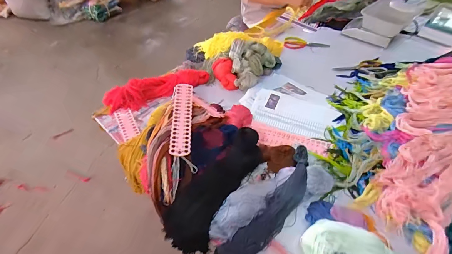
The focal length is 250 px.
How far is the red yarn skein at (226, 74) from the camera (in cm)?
103.8
